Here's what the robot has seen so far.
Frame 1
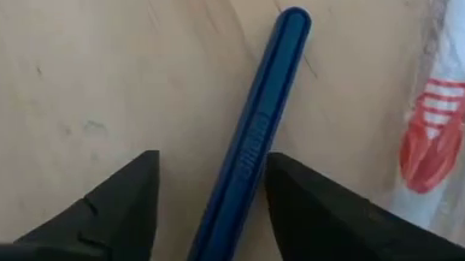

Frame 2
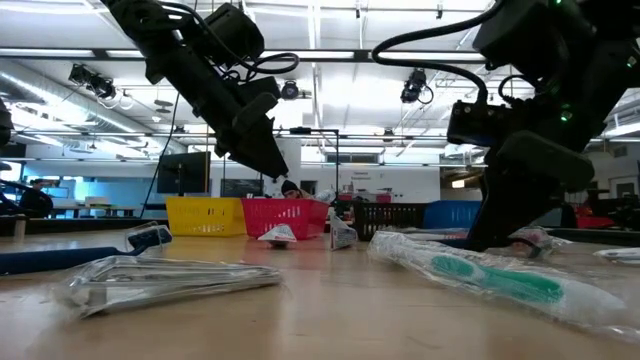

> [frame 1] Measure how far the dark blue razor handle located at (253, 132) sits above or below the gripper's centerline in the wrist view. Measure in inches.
up: 0.4
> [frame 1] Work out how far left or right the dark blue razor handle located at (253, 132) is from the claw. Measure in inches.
right: 0.3
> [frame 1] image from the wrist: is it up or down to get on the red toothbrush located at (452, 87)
up
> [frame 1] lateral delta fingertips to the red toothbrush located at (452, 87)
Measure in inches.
right: 2.6
